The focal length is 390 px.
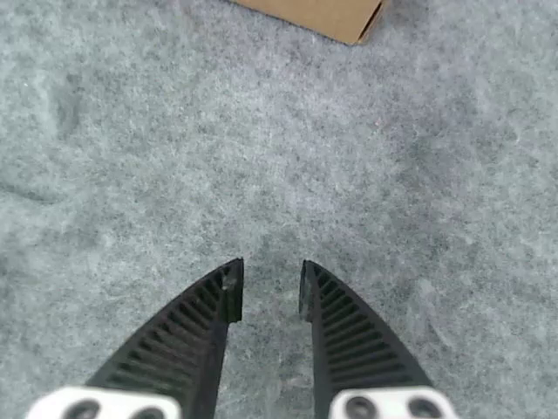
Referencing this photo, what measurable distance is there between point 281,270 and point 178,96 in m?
0.076

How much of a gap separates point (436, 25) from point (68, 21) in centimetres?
14.7

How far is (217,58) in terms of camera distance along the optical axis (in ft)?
0.501

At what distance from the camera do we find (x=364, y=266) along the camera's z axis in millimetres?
148

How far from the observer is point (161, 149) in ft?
0.475

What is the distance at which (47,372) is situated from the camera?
0.420 ft

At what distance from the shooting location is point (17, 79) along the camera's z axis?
5.58 inches

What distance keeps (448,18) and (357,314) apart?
0.445 feet

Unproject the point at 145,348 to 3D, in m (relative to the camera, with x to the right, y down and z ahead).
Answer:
(-0.033, 0.032, 0.091)

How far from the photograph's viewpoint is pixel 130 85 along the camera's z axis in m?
0.147

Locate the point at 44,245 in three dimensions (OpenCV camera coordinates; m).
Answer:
(-0.082, 0.012, 0.134)

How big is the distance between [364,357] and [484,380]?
8.4 cm

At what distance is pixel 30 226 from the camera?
13.5cm

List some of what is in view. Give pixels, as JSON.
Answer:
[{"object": "cardboard box", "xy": [323, 12]}]

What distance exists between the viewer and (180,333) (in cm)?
9.6

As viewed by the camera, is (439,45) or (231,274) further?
(439,45)
